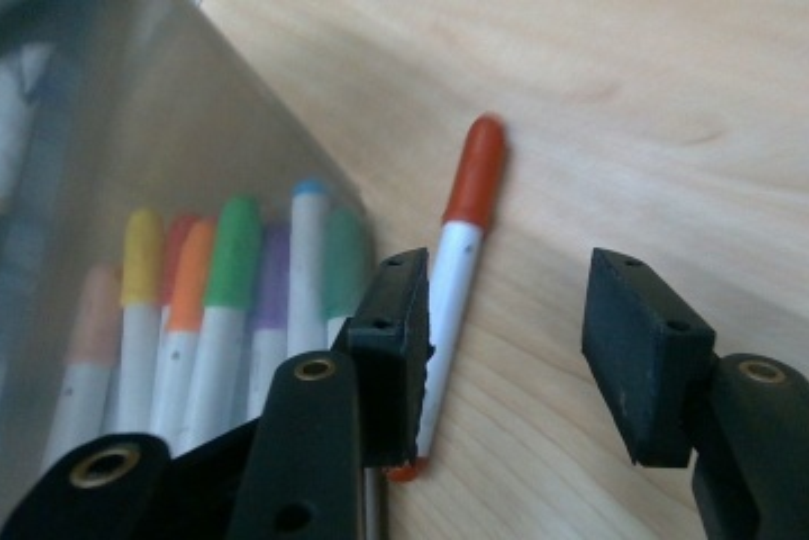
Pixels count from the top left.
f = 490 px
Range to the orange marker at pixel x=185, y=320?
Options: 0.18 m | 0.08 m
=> 0.18 m
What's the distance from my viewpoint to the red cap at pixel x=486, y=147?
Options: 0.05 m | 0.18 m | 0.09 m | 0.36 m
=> 0.18 m
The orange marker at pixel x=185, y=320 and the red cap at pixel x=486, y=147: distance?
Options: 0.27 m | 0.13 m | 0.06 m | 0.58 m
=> 0.13 m
